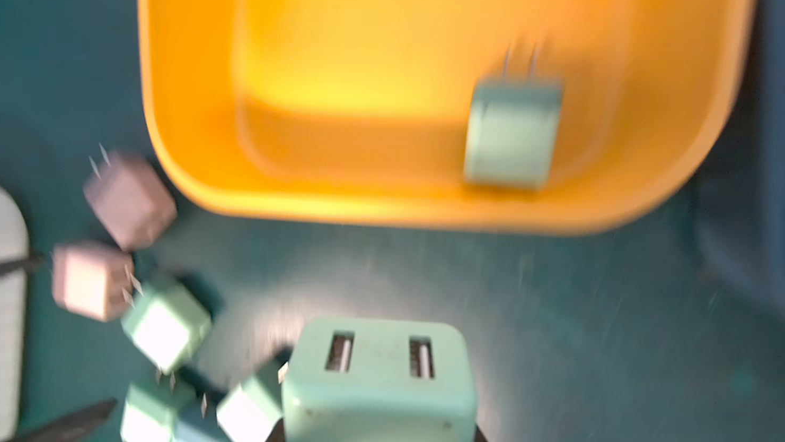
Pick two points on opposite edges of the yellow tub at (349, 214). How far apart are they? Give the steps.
Real size ≈ 24.9 cm
Opposite edges: (142, 87), (738, 87)
Size in pixels = 738 - 142 = 596 px
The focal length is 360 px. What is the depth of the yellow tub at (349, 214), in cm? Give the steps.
Depth = focal length * real size / size in pixels = 360 * 24.9 / 596 = 15.0 cm
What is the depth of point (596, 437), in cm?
20.3
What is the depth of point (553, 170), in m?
0.19
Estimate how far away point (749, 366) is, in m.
0.18
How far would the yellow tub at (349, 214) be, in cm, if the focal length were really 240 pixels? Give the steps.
Depth = focal length * real size / size in pixels = 240 * 24.9 / 596 = 10.0 cm
